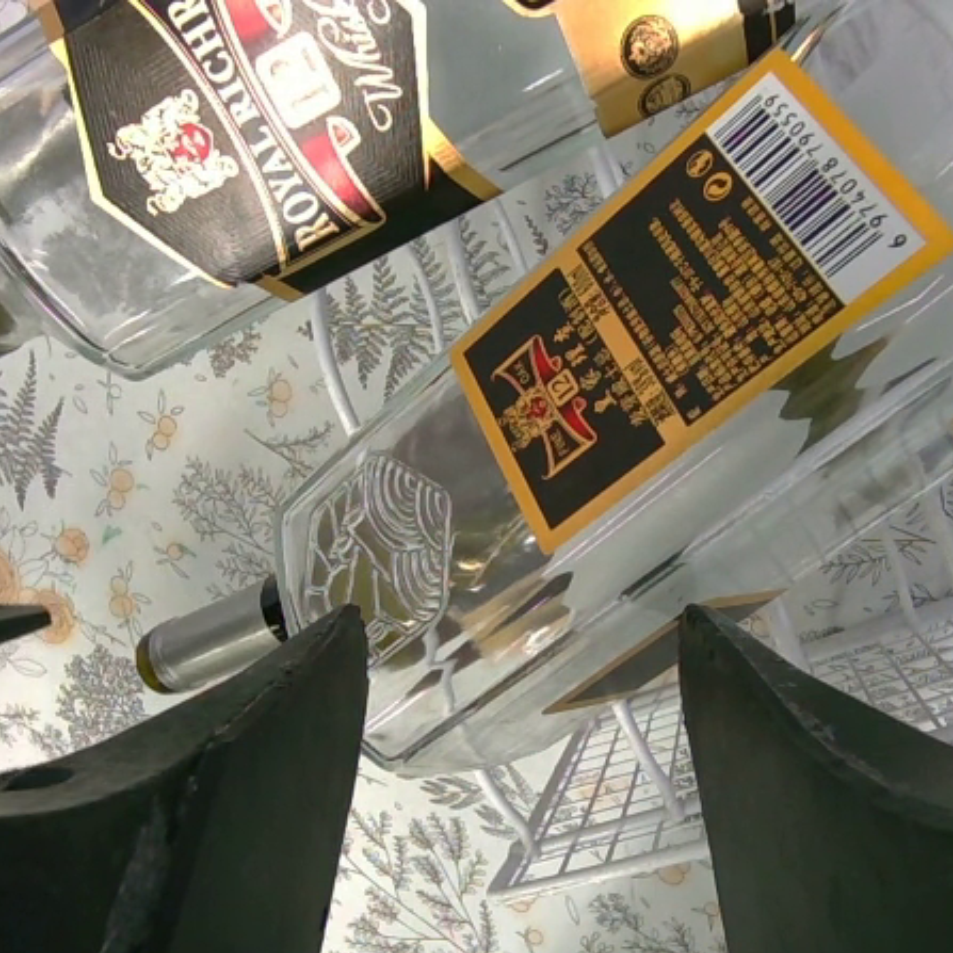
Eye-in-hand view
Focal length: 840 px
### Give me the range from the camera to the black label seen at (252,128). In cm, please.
approx. 14.9 centimeters

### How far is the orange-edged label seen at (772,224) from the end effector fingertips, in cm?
approx. 7.8 centimeters

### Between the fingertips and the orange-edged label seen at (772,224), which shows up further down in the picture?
the fingertips

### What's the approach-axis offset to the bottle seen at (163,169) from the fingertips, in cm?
approx. 6.7 centimeters

